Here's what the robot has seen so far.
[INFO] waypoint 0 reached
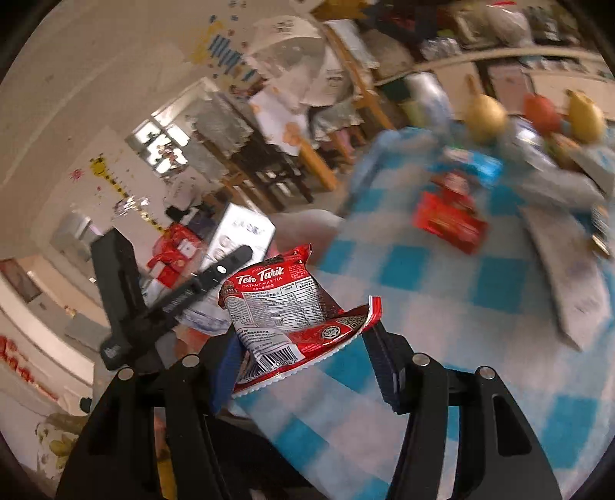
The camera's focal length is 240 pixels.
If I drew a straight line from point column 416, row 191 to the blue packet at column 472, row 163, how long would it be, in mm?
A string stretched from point column 416, row 191 to the blue packet at column 472, row 163 would measure 101 mm.
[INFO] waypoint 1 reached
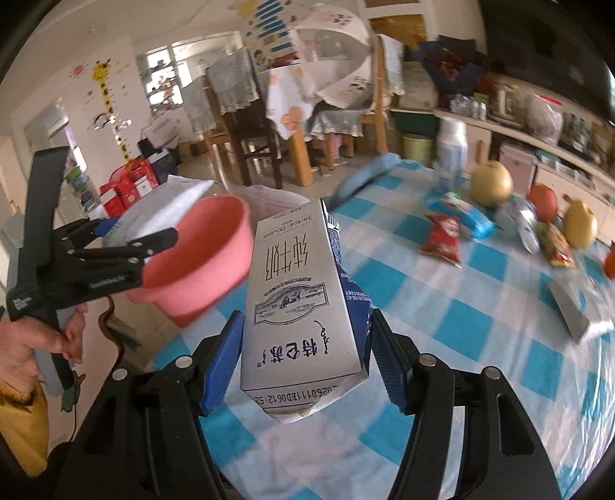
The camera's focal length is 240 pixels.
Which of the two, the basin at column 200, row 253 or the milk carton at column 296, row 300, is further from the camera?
Between the basin at column 200, row 253 and the milk carton at column 296, row 300, the object deeper in the scene is the basin.
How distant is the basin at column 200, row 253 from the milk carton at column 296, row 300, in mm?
Taking depth into account, the milk carton at column 296, row 300 and the basin at column 200, row 253 are 370 mm apart.
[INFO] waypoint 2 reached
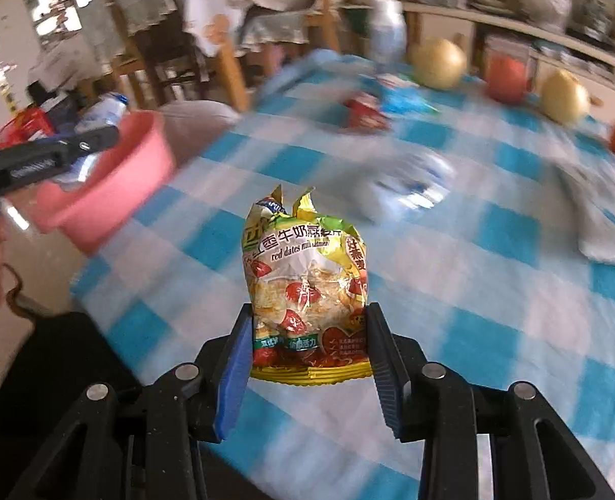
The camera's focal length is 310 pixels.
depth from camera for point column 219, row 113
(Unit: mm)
The depth of point column 219, row 113 is 422 mm.
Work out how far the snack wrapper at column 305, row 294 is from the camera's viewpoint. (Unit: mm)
The snack wrapper at column 305, row 294 sits 109 mm from the camera.
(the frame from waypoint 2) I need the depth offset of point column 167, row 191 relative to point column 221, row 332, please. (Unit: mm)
Point column 167, row 191 is farther from the camera than point column 221, row 332 by 118 mm.
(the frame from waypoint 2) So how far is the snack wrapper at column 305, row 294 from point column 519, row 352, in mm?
The estimated distance from point column 519, row 352 to the snack wrapper at column 305, row 294 is 157 mm.
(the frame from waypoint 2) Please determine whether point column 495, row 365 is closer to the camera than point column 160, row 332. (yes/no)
yes
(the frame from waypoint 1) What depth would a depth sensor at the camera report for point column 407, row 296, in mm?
Along the camera's viewing axis, point column 407, row 296 is 231 mm out.
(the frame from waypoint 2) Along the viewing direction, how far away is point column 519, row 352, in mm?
The camera sees point column 519, row 352 at a depth of 162 mm.
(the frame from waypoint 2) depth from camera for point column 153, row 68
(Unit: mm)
In camera coordinates, point column 153, row 68 has a depth of 1315 mm.
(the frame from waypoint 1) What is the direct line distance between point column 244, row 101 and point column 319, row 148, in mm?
The segment joining point column 244, row 101 and point column 319, row 148 has a length of 744 mm.
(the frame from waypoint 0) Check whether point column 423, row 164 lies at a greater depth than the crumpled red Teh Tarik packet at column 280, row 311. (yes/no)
yes
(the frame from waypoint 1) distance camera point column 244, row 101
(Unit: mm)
Looking through the camera, point column 244, row 101 is about 1055 mm away.
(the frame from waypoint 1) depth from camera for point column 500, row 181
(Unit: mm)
Measured from the camera, point column 500, row 181 is 273 mm away.
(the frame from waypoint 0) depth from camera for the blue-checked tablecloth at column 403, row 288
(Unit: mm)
The camera depth at the blue-checked tablecloth at column 403, row 288 is 237 mm.
